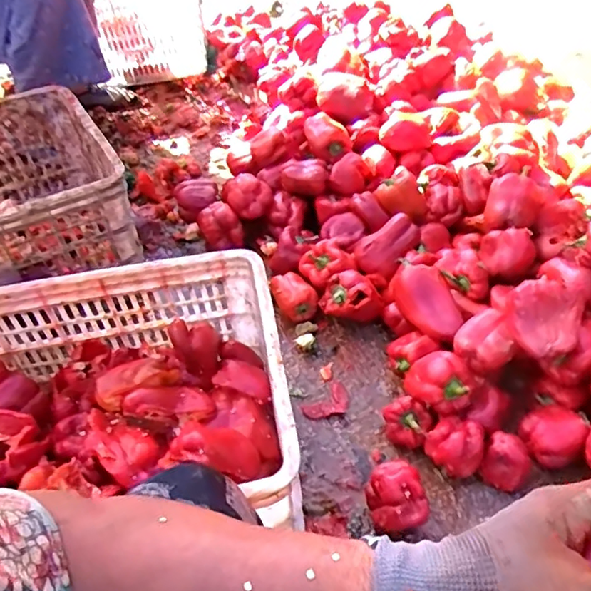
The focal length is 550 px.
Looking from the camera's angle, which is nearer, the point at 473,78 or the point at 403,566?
the point at 403,566

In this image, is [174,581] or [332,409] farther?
[332,409]

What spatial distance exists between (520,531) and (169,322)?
0.51m

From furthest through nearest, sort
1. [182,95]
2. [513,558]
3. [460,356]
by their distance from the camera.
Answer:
[182,95] > [460,356] > [513,558]

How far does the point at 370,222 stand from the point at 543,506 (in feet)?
2.32

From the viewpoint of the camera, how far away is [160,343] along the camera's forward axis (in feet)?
2.28

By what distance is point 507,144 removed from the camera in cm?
86.6

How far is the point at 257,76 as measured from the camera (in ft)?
3.33

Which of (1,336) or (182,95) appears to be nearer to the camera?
(1,336)

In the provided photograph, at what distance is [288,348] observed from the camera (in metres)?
0.86

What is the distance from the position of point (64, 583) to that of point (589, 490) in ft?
0.81

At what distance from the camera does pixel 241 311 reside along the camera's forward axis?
2.343 feet

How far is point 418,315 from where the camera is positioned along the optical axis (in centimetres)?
83.6

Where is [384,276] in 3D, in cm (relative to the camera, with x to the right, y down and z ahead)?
(14.5, -3.0, 89.9)

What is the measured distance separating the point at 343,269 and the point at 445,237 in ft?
0.64

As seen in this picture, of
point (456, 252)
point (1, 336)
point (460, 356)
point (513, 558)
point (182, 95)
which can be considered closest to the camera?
point (513, 558)

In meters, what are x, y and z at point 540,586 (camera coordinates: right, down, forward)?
(0.103, 0.122, 0.232)

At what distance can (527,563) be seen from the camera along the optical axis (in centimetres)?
23.9

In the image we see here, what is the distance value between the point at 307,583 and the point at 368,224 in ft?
2.41

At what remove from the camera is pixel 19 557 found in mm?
231

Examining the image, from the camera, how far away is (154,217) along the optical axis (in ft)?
2.95

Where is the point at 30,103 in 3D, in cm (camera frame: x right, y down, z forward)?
(-29.1, -21.1, 60.8)

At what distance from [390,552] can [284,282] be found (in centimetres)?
64.9
